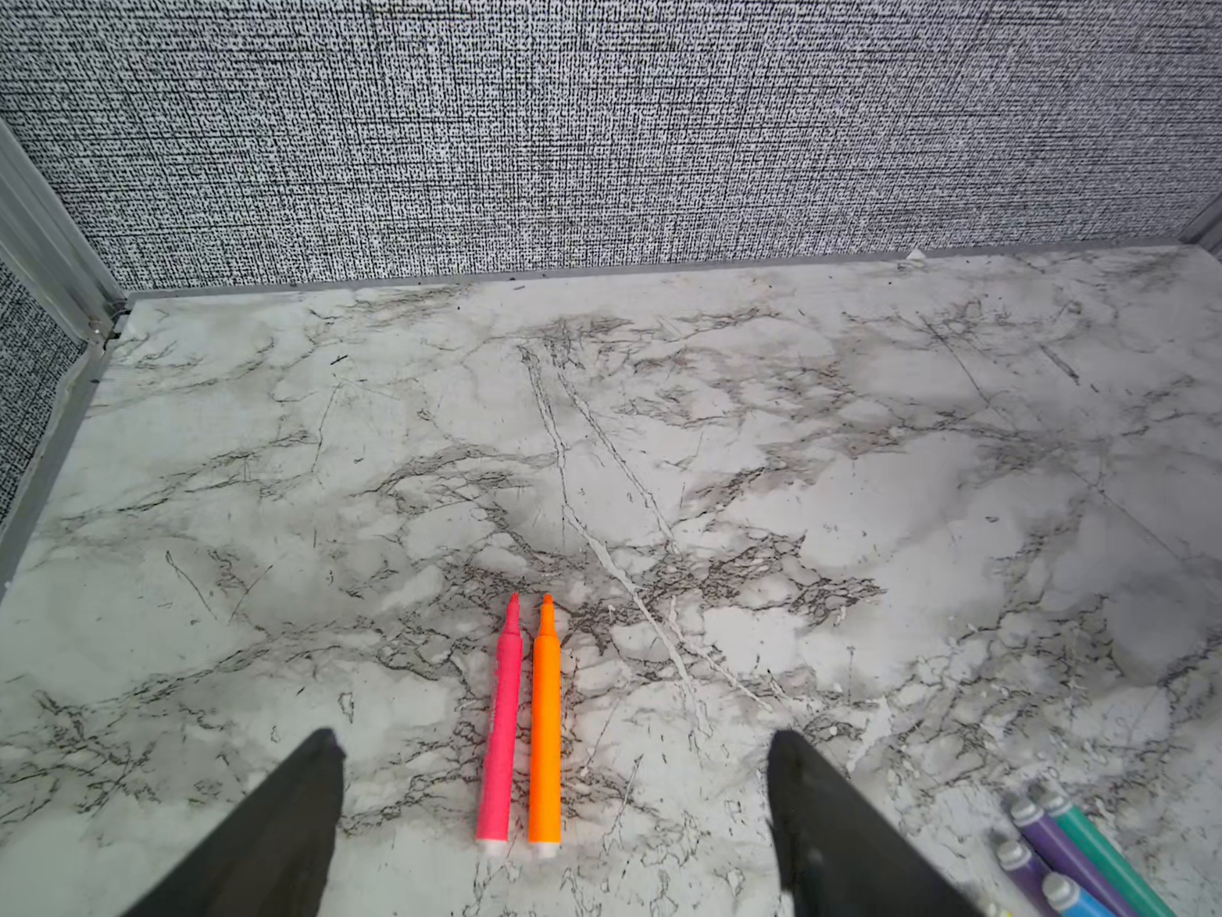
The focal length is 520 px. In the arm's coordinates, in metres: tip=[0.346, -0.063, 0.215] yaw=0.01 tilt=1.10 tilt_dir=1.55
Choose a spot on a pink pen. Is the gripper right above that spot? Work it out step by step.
Pink pen: at (492, 833)
Spot straight below the gripper: (529, 827)
Gap right in the picture ~ -0.018 m
Gap up in the picture ~ -0.003 m
Picture right, in the arm's axes = (cos(yaw), sin(yaw)) = (cos(0.01), sin(0.01)) = (1.000, 0.010)
Picture up, in the arm's axes = (-sin(yaw), cos(yaw)) = (-0.010, 1.000)
Move = gap right * picture right + gap up * picture up = -0.018 * (1.000, 0.010) + (-0.003) * (-0.010, 1.000) = (-0.018, -0.003) m
Target = tip + move = (0.346, -0.063) + (-0.018, -0.003) = (0.328, -0.066) m
Length of the move = sqrt((-0.018)**2 + (-0.003)**2) = 0.018 m
Lined up (within 0.02 m)? 0.018 < 0.02, so yes
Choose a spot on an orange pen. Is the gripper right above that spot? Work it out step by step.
Orange pen: at (544, 651)
Spot straight below the gripper: (529, 827)
Gap right in the picture ~ 0.007 m
Gap up in the picture ~ 0.078 m
Picture right, in the arm's axes = (cos(yaw), sin(yaw)) = (cos(0.01), sin(0.01)) = (1.000, 0.010)
Picture up, in the arm's axes = (-sin(yaw), cos(yaw)) = (-0.010, 1.000)
Move = gap right * picture right + gap up * picture up = 0.007 * (1.000, 0.010) + 0.078 * (-0.010, 1.000) = (0.006, 0.078) m
Target = tip + move = (0.346, -0.063) + (0.006, 0.078) = (0.352, 0.015) m
Length of the move = sqrt(0.006**2 + 0.078**2) = 0.078 m
Lined up (within 0.02 m)? 0.078 >= 0.02, so no
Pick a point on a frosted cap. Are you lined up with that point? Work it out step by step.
Frosted cap: at (1023, 814)
Spot straight below the gripper: (529, 827)
Gap right in the picture ~ 0.258 m
Gap up in the picture ~ 0.003 m
Picture right, in the arm's axes = (cos(yaw), sin(yaw)) = (cos(0.01), sin(0.01)) = (1.000, 0.010)
Picture up, in the arm's axes = (-sin(yaw), cos(yaw)) = (-0.010, 1.000)
Move = gap right * picture right + gap up * picture up = 0.258 * (1.000, 0.010) + 0.003 * (-0.010, 1.000) = (0.258, 0.006) m
Target = tip + move = (0.346, -0.063) + (0.258, 0.006) = (0.604, -0.057) m
Length of the move = sqrt(0.258**2 + 0.006**2) = 0.258 m
Lined up (within 0.02 m)? 0.258 >= 0.02, so no
